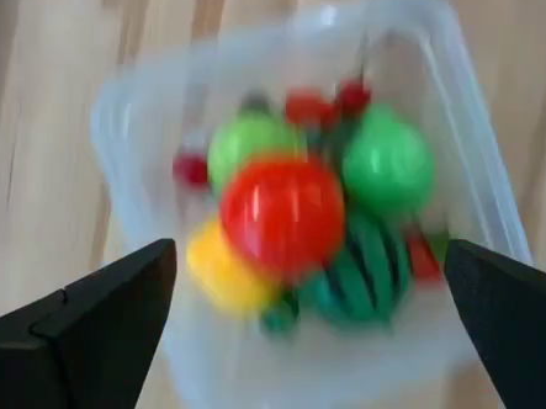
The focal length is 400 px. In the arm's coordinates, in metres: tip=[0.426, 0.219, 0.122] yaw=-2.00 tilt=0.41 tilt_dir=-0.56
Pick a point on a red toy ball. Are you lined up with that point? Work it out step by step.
Red toy ball: pixel (282, 201)
Spot straight below the gripper: (300, 243)
Error right in the image: about -0.007 m
Error up in the image: about 0.019 m
Image right, in the arm's axes = (cos(yaw), sin(yaw)) = (cos(-2.00), sin(-2.00)) = (-0.416, -0.909)
Image up, in the arm's axes = (-sin(yaw), cos(yaw)) = (0.909, -0.416)
Move = error right * image right + error up * image up = -0.007 * (-0.416, -0.909) + 0.019 * (0.909, -0.416) = (0.020, -0.002) m
Goal = tip + move = (0.426, 0.219) + (0.020, -0.002) = (0.446, 0.217) m
Length of the move = sqrt(0.020^2 + (-0.002)^2) = 0.02010 m
Lined up (within 0.02 m)? 0.02010 >= 0.02, so no
